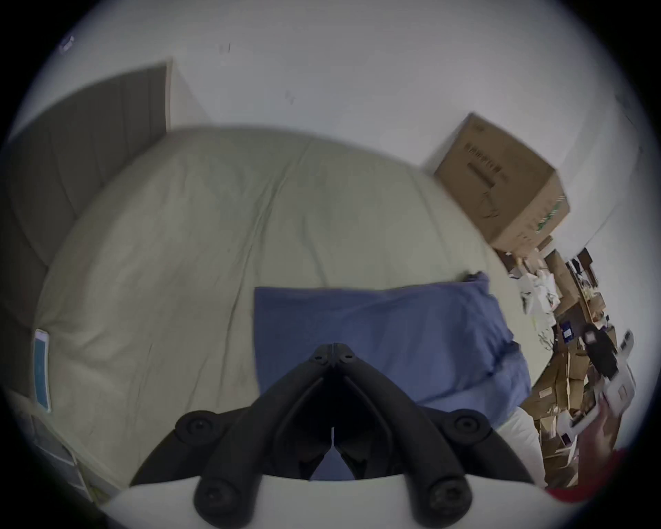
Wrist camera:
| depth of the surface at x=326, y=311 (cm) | 28 |
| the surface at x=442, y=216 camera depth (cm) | 60 |
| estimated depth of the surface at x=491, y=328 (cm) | 37 |
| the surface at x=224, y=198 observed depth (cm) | 34 |
